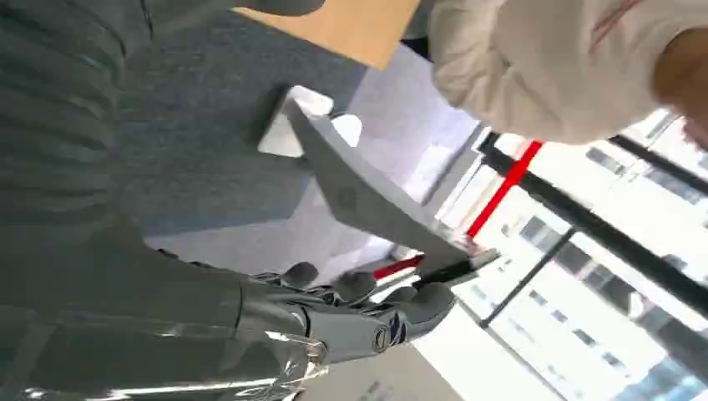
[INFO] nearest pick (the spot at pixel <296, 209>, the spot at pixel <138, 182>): the spot at pixel <138, 182>
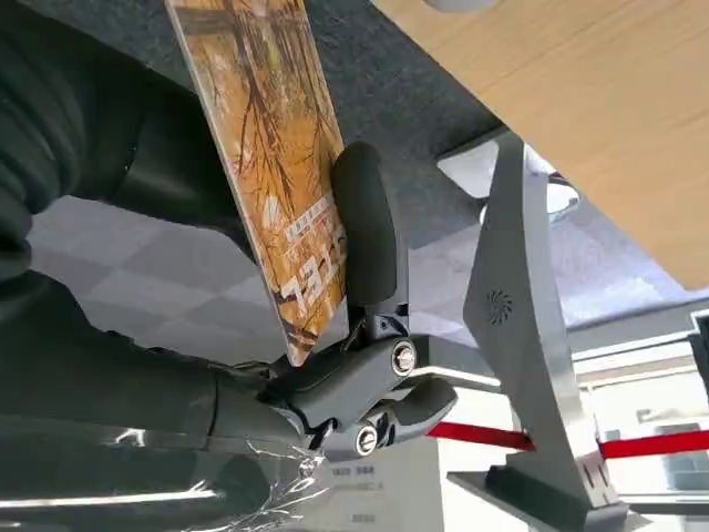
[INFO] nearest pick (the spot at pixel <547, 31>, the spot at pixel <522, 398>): the spot at pixel <547, 31>
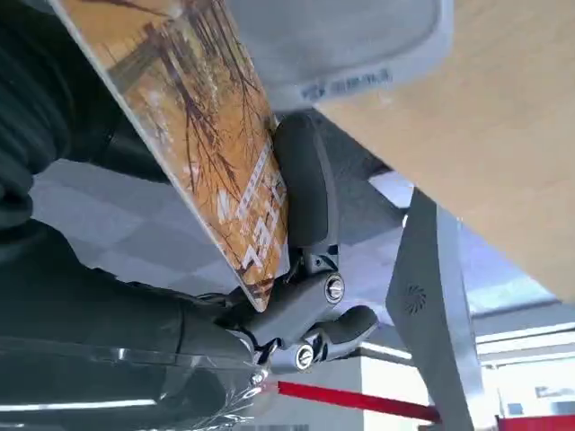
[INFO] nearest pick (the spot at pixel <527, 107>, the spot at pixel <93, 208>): the spot at pixel <527, 107>
